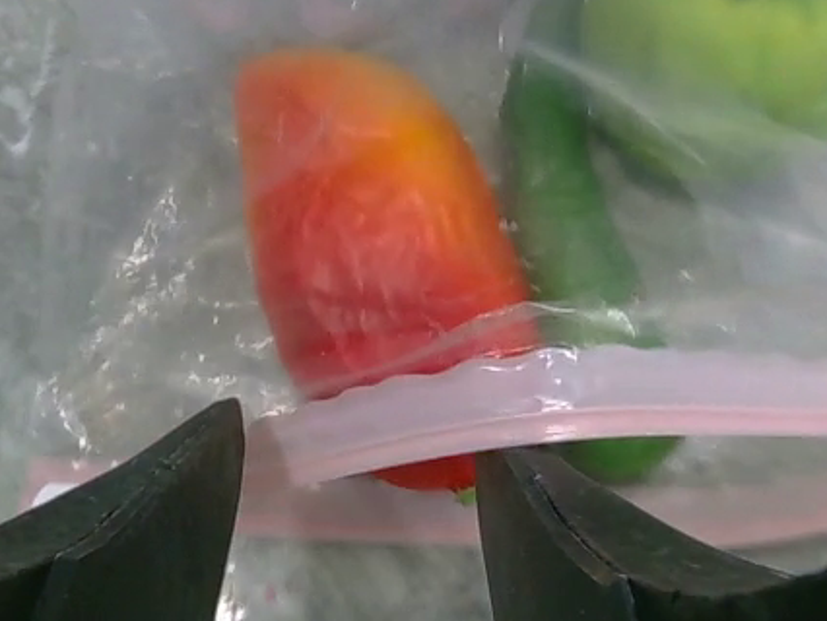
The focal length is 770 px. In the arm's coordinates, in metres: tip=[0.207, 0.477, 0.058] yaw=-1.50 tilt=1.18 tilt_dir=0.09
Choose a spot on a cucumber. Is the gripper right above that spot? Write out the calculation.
Cucumber: at (571, 249)
Spot straight below the gripper: (354, 422)
Gap right in the image: about 0.052 m
Gap up in the image: about 0.049 m
Image right, in the arm's axes = (cos(yaw), sin(yaw)) = (cos(-1.50), sin(-1.50)) = (0.071, -0.997)
Image up, in the arm's axes = (-sin(yaw), cos(yaw)) = (0.997, 0.071)
Move = gap right * image right + gap up * image up = 0.052 * (0.071, -0.997) + 0.049 * (0.997, 0.071) = (0.053, -0.048) m
New position = tip + move = (0.207, 0.477) + (0.053, -0.048) = (0.260, 0.429) m
Distance to move = sqrt(0.053^2 + (-0.048)^2) = 0.072 m
Lined up (within 0.02 m)? 0.072 >= 0.02, so no
